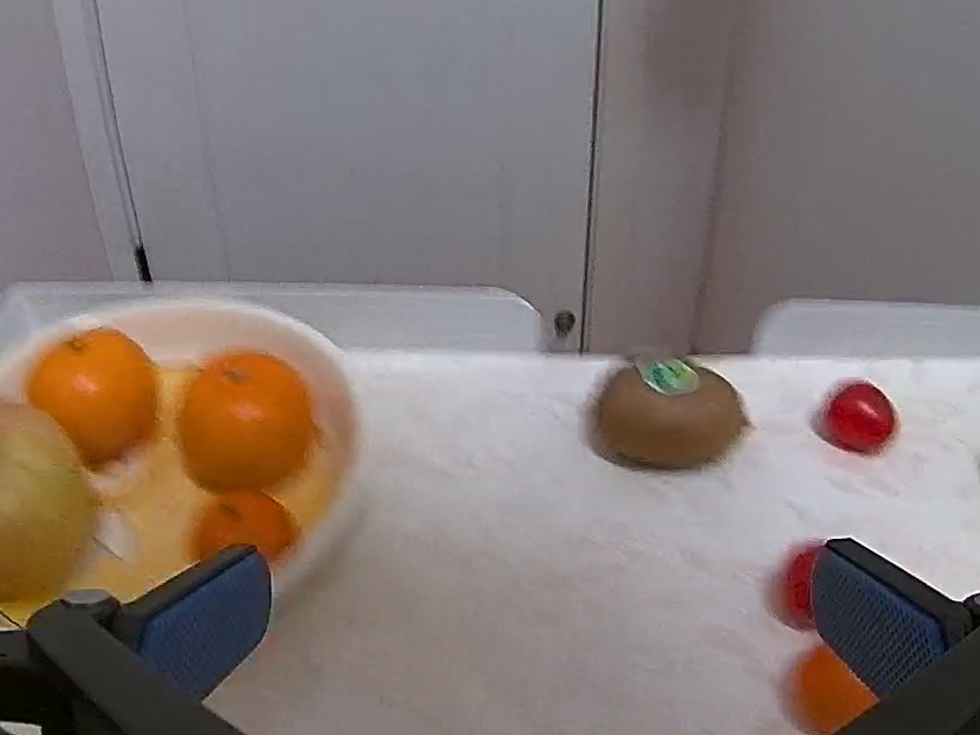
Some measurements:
Which way should the gripper drift, right or left, to bump into the kiwi?

right

Which side should I shove the kiwi from, left or right, so it slides out of the frame across the more distant side edge?

right

